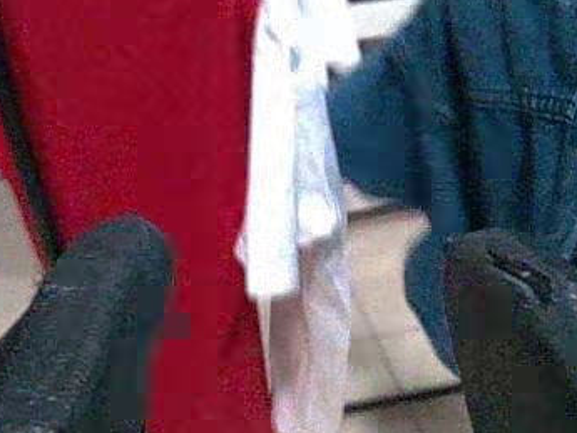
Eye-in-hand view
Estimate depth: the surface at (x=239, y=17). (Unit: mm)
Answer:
526 mm
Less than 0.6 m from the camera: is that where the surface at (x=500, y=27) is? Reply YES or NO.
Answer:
YES
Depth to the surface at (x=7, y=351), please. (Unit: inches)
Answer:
2.6 in
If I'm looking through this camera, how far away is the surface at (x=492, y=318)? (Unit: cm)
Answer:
8.6 cm
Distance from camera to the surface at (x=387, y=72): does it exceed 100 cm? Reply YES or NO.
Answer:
NO
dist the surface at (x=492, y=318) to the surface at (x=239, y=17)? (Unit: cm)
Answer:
47.5 cm
